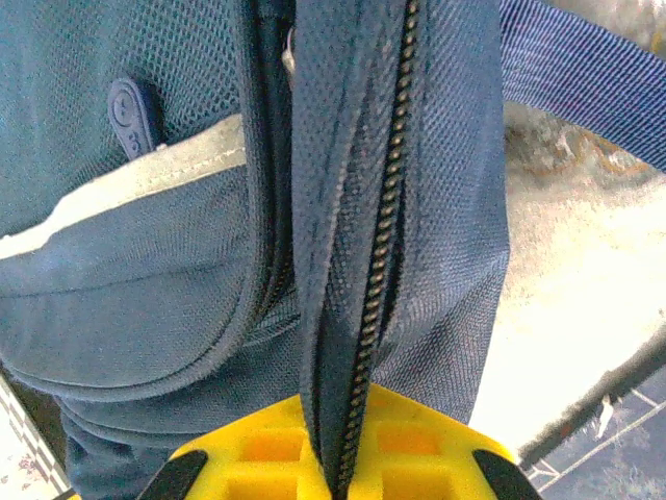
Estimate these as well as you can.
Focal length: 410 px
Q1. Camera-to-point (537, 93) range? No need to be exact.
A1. Somewhere near 11 centimetres.

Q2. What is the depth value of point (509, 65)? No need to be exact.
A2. Maybe 11 centimetres.

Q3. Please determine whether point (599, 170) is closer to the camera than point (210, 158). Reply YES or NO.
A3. NO.

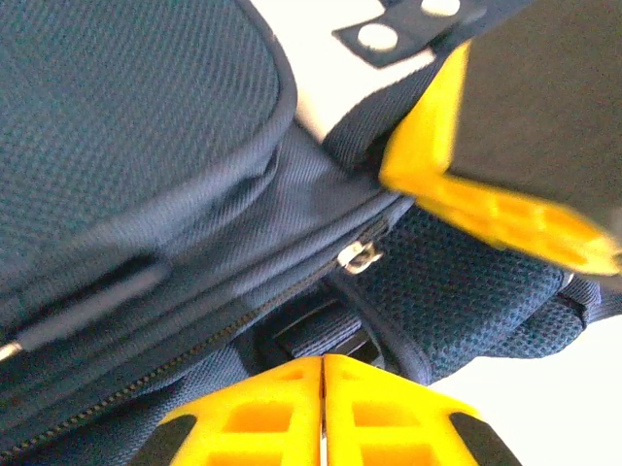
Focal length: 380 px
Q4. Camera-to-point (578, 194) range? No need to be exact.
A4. Somewhere near 6 centimetres.

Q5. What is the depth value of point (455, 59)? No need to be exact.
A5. Maybe 9 centimetres.

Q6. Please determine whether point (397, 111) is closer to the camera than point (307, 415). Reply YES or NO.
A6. NO.

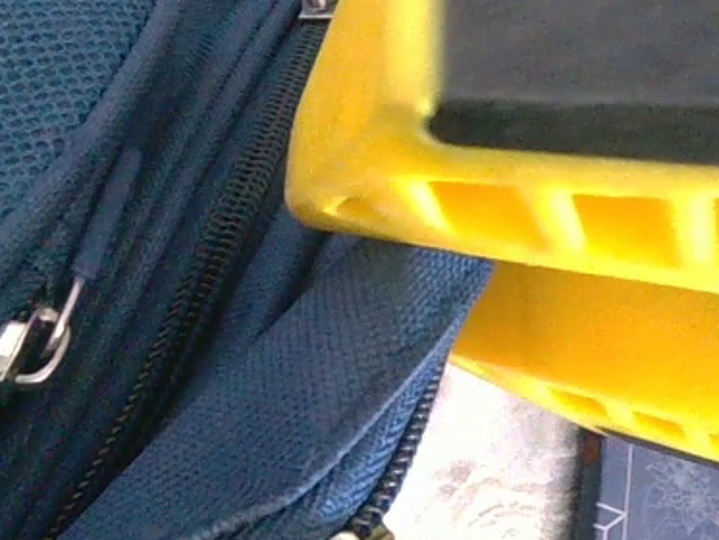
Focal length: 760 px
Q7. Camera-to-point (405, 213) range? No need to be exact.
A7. Somewhere near 7 centimetres.

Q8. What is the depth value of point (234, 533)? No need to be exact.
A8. Maybe 6 centimetres.

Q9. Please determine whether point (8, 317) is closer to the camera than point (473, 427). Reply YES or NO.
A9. YES.

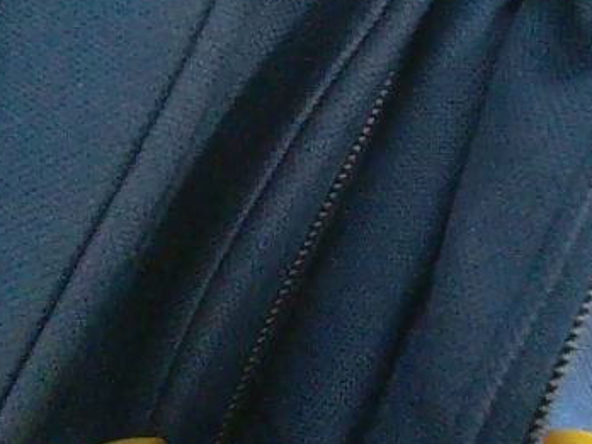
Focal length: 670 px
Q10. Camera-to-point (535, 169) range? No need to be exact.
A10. Somewhere near 9 centimetres.

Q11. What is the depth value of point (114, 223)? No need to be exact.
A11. Maybe 9 centimetres.

